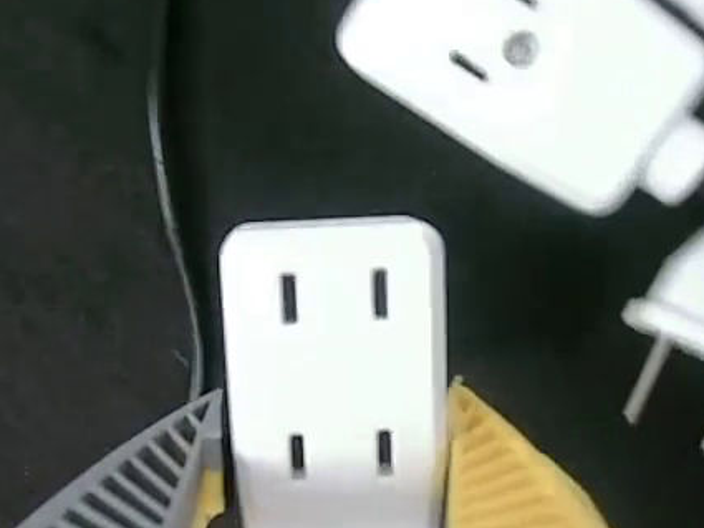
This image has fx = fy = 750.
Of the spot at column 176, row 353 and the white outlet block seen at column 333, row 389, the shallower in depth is the white outlet block seen at column 333, row 389.
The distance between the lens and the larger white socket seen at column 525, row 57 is 4.8 inches.
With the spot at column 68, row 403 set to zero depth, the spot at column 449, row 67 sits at -1.4 inches.
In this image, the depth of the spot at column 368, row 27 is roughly 4.9 inches.
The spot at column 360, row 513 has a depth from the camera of 4.4 inches.
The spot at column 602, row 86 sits 4.8 inches from the camera.
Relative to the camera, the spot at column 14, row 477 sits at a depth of 6.4 inches.
